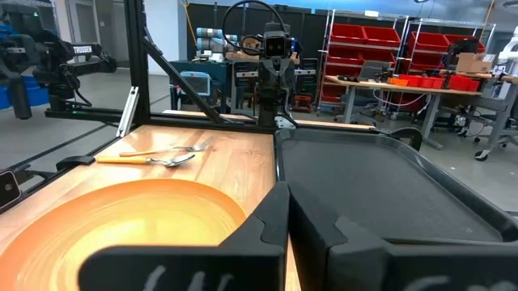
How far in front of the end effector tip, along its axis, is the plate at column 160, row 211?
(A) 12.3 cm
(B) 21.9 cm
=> B
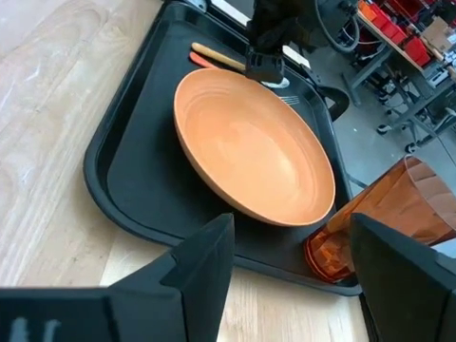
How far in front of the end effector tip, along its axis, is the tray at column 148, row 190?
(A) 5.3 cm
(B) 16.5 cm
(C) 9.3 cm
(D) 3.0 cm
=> B
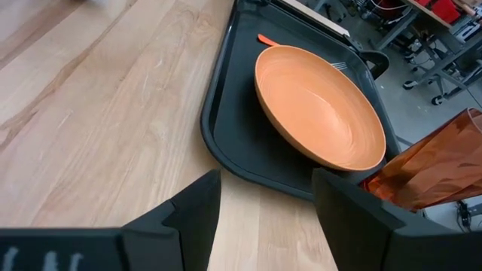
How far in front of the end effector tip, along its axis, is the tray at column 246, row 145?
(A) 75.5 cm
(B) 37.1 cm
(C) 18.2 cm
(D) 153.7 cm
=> C
